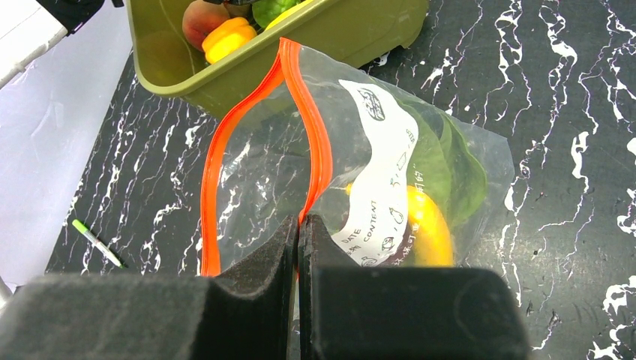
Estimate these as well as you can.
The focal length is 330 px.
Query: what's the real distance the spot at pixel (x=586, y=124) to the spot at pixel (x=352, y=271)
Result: Roughly 432 mm
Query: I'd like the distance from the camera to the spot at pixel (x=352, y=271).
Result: Roughly 36 mm
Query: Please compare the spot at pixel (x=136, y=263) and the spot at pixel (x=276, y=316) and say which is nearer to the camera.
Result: The spot at pixel (x=276, y=316)
